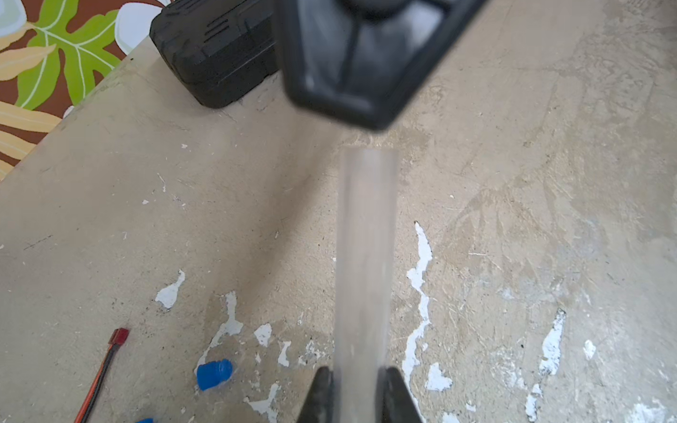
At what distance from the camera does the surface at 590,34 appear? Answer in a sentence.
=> From the lens, the surface at 590,34 is about 31.4 centimetres away.
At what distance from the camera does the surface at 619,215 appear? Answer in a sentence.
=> From the lens, the surface at 619,215 is about 22.6 centimetres away.
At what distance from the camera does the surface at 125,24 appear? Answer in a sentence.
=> From the lens, the surface at 125,24 is about 51.4 centimetres away.
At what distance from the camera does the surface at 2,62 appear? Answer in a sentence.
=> From the lens, the surface at 2,62 is about 41.2 centimetres away.
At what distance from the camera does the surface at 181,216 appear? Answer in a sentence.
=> From the lens, the surface at 181,216 is about 32.4 centimetres away.
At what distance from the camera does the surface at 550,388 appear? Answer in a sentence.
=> From the lens, the surface at 550,388 is about 19.0 centimetres away.
